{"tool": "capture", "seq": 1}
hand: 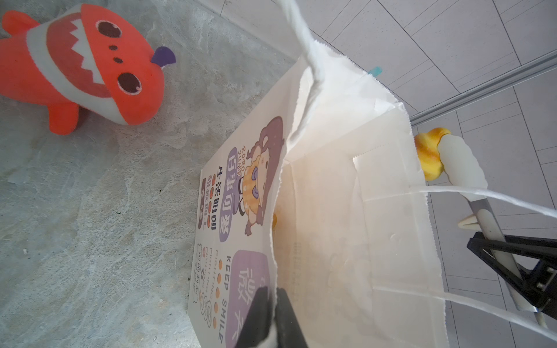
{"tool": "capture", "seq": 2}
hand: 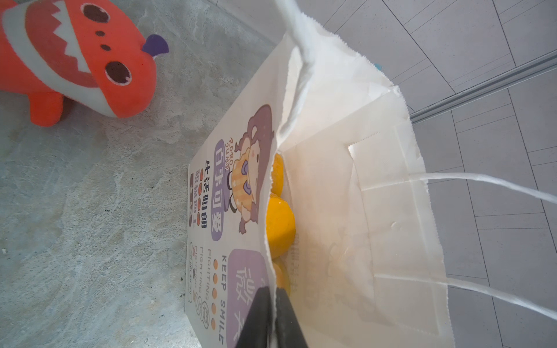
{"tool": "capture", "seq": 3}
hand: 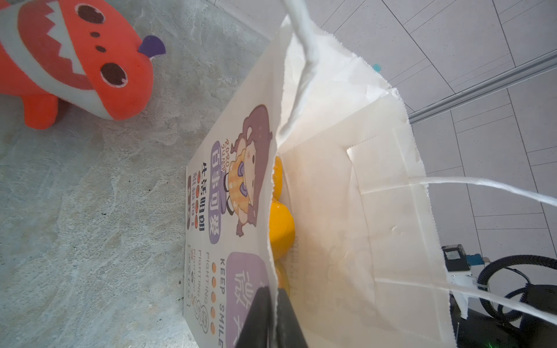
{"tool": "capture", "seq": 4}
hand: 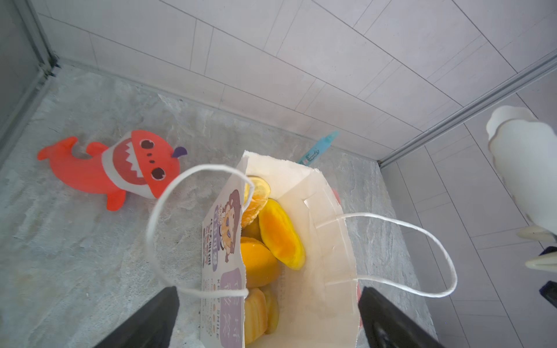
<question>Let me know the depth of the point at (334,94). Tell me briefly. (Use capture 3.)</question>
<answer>Roughly 16.3 centimetres.</answer>
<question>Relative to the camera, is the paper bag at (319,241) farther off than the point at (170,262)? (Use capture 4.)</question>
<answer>no</answer>
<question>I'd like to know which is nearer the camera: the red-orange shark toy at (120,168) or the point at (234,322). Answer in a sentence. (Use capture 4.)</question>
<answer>That's the point at (234,322).</answer>
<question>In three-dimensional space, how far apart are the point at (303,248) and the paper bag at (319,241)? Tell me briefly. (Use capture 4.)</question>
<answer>About 3.0 centimetres, straight-line.</answer>
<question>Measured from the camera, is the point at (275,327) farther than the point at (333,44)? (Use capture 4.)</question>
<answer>no</answer>
